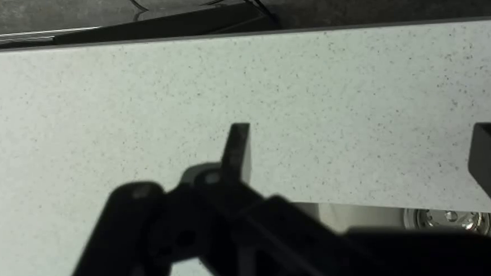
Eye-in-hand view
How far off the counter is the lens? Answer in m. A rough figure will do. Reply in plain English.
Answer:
The camera is at 0.32 metres.
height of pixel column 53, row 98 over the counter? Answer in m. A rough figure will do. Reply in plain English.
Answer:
Its height is 0.00 metres.
